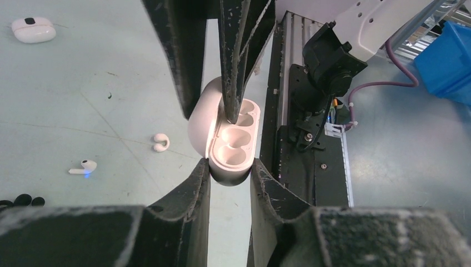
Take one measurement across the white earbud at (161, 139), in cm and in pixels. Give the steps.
True size ~ 2.7 cm
Endpoints: (161, 133), (161, 152)
Size in pixels = 152 - 133 = 19 px
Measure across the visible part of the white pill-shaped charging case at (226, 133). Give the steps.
True size ~ 3.8 cm
Endpoints: (191, 116), (255, 148)
Size in pixels = sqrt((255 - 191)**2 + (148 - 116)**2) = 72 px
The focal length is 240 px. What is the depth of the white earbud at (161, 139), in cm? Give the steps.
Distance = focal length * true size / size in pixels = 240 * 2.7 / 19 = 34.1 cm
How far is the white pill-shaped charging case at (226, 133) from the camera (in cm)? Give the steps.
Distance = focal length * true size / size in pixels = 240 * 3.8 / 72 = 12.7 cm
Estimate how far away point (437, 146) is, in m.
0.505
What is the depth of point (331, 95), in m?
0.390
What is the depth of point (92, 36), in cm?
42.3
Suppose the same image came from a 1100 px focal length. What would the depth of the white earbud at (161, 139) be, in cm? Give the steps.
Distance = focal length * true size / size in pixels = 1100 * 2.7 / 19 = 156.3 cm
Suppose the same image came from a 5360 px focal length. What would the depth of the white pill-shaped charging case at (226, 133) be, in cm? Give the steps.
Distance = focal length * true size / size in pixels = 5360 * 3.8 / 72 = 282.9 cm
